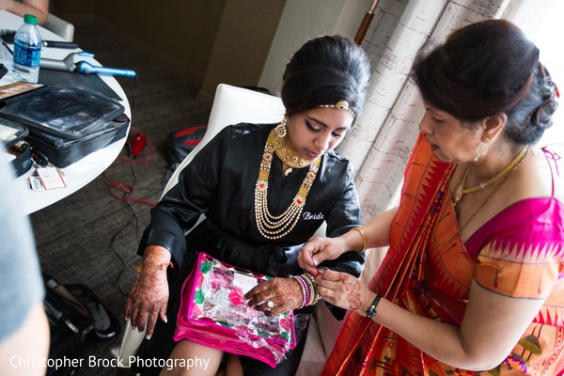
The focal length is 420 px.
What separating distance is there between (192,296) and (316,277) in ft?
1.13

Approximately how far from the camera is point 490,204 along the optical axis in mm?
1033

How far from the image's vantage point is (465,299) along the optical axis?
3.62ft

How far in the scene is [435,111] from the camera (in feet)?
3.17

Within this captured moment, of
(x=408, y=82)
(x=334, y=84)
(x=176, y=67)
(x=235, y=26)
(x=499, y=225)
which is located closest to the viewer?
(x=499, y=225)

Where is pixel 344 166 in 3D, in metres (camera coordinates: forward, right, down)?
(1.46, 0.22, -0.07)

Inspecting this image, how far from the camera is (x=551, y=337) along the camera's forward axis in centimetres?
102

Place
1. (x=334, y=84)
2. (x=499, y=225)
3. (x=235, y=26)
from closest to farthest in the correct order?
1. (x=499, y=225)
2. (x=334, y=84)
3. (x=235, y=26)

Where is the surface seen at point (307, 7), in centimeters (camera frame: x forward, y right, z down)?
(278, 17, -120)

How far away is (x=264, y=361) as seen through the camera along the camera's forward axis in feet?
3.74

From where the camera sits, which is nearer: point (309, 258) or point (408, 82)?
point (309, 258)

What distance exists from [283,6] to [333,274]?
2.82 metres

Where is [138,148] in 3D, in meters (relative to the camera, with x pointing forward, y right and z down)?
(2.85, -0.97, -0.27)

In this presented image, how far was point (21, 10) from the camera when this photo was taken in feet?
6.68

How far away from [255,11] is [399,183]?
87.3 inches

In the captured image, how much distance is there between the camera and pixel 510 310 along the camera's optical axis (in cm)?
90

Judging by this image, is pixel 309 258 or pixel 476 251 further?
pixel 309 258

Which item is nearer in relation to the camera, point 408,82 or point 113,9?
point 408,82

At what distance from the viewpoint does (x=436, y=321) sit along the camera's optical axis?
1094mm

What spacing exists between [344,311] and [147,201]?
1.61 meters

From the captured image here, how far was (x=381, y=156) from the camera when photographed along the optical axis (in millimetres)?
1972

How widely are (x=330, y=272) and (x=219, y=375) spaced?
1.49 ft

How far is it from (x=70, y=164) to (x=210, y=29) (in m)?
3.17
